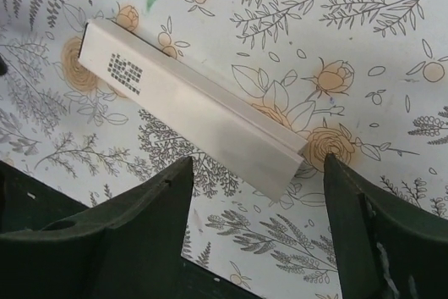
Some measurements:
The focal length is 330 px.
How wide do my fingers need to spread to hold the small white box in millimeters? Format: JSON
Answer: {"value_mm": 35}
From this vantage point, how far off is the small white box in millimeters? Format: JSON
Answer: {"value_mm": 169}
